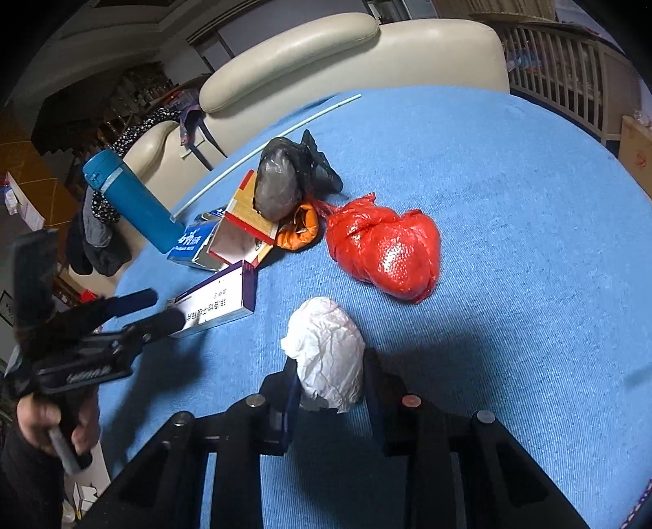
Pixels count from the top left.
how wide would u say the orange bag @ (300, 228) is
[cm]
2.6cm
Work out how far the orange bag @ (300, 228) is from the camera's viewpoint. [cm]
19.0cm
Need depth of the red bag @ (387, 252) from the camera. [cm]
11.6cm
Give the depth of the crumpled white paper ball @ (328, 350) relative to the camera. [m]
0.098m
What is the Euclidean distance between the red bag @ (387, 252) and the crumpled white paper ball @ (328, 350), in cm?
5.3cm
